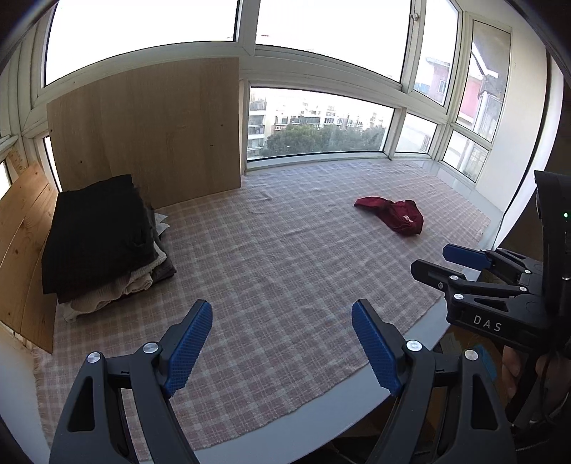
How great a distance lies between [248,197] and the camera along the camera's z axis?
2.079 ft

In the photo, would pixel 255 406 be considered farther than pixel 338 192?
No

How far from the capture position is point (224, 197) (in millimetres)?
624

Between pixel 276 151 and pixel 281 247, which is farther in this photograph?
pixel 276 151

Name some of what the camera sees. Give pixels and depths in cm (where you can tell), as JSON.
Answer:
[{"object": "crumpled dark red garment", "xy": [394, 214], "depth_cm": 61.1}, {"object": "checked cloth", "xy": [286, 271], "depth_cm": 44.6}, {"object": "slatted plank panel", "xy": [21, 250]}, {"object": "wooden board", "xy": [150, 132], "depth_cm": 43.6}]

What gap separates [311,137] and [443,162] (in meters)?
1.408

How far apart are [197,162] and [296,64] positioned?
44.5 centimetres

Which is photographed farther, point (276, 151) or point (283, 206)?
point (276, 151)

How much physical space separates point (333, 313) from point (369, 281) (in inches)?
4.86

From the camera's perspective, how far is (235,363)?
0.978ft

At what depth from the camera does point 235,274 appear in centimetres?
42.7

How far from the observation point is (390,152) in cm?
110.1

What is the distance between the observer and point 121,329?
29.8cm

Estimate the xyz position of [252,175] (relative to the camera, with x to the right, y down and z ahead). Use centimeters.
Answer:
(-10.2, -23.5, 74.4)

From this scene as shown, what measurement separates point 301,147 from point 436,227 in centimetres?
61.7

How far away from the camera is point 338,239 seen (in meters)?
0.536

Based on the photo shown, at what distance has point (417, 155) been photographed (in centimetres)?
133.6

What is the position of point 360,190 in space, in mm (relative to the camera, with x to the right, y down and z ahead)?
(290, -190, 755)
